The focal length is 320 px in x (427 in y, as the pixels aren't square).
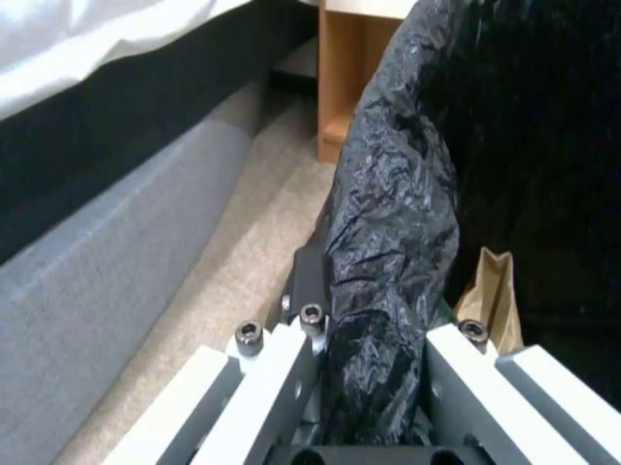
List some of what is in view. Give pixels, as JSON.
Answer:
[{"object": "brown paper bag", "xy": [495, 298]}, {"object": "bin", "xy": [389, 213]}]

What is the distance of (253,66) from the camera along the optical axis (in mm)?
643

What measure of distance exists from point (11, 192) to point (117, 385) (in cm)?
24.2

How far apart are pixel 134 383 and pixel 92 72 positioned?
1.054 ft

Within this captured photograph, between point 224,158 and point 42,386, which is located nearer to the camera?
point 42,386

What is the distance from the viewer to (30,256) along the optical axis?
345 mm

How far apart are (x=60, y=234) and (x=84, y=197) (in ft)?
0.141

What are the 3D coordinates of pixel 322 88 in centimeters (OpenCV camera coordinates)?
(2.3, -26.3, 75.5)

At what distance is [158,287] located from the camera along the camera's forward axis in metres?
0.508

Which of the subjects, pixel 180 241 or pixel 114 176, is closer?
pixel 114 176

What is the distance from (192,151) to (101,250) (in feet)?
0.658

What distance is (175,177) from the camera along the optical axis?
51.2cm

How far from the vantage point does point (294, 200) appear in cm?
73.4

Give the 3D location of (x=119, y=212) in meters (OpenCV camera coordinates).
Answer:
(-0.258, -0.023, 0.418)

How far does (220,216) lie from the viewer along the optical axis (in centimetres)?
68.1

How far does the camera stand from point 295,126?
96.4 cm

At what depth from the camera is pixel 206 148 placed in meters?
0.593
